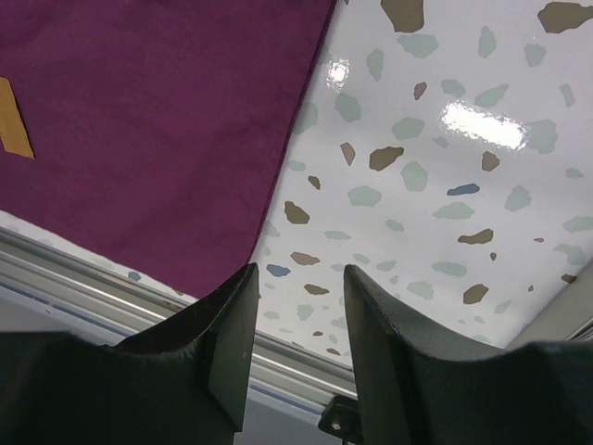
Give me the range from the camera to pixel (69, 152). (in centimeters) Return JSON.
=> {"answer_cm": 25.1}
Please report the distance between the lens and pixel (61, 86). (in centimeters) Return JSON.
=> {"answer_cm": 22.0}
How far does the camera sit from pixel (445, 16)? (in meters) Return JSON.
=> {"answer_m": 0.151}
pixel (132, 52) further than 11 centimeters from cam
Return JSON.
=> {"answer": true}
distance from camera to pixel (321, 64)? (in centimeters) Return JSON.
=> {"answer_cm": 17.6}
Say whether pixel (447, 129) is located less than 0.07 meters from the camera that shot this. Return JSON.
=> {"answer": false}
